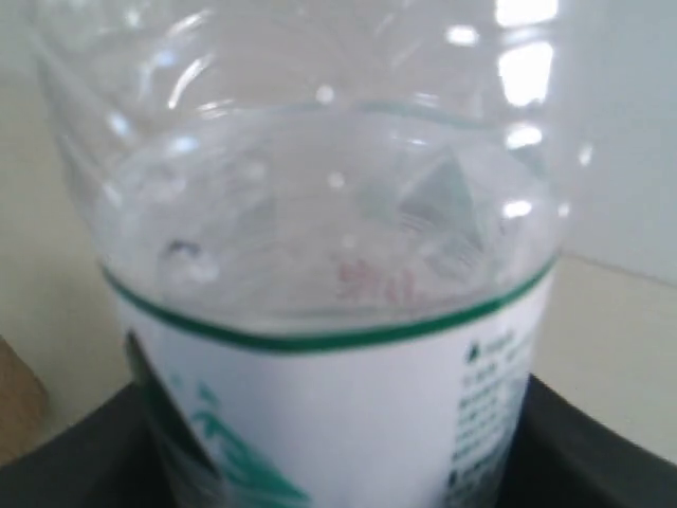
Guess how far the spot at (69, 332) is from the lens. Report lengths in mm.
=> 443 mm
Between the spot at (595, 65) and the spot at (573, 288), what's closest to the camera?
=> The spot at (595, 65)
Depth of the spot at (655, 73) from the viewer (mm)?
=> 375 mm
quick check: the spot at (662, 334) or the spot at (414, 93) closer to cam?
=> The spot at (414, 93)
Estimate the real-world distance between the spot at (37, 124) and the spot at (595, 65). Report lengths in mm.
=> 553 mm
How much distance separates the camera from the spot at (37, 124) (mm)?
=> 580 mm
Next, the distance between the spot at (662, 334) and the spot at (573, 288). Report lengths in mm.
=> 85 mm
